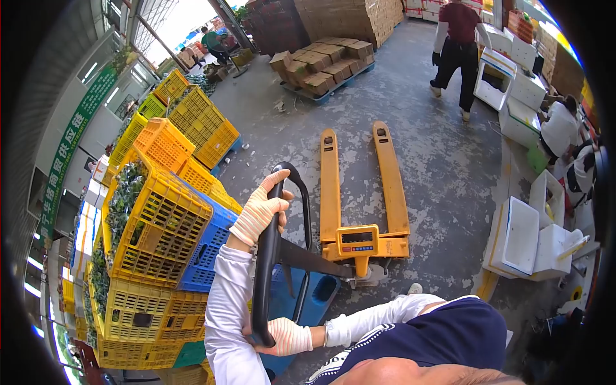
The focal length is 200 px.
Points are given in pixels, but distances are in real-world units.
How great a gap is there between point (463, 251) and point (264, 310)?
1541 millimetres

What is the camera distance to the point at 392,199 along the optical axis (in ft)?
4.595

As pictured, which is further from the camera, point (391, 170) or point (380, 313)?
point (391, 170)

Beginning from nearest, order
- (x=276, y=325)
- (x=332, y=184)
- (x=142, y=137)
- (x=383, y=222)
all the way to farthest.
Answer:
(x=276, y=325) → (x=142, y=137) → (x=383, y=222) → (x=332, y=184)

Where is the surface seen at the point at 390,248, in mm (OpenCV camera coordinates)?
(515, 328, 1135)

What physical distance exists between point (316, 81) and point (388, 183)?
5.076 ft

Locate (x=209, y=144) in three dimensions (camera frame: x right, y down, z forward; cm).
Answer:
(-116.5, -61.0, 208.1)

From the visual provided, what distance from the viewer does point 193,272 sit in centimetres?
67.1

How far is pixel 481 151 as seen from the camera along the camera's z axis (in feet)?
4.439

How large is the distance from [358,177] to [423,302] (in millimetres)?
1465

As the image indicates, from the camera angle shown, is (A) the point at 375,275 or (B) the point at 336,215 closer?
(A) the point at 375,275

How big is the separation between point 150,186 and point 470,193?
202.6 centimetres

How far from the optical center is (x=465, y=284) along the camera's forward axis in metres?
1.035

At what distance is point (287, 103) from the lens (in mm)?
2519

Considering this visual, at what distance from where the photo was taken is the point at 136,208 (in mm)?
416

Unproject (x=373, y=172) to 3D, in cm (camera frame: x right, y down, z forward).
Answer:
(56.9, -20.4, 164.3)

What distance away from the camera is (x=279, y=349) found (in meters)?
0.288

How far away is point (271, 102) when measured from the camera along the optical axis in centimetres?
268.6

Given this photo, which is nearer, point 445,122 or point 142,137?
point 142,137

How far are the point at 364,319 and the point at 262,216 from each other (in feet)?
0.980

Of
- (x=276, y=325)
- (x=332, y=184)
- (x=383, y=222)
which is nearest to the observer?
(x=276, y=325)

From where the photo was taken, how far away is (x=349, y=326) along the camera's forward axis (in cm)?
33.5

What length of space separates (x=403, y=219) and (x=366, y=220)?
30.1 centimetres
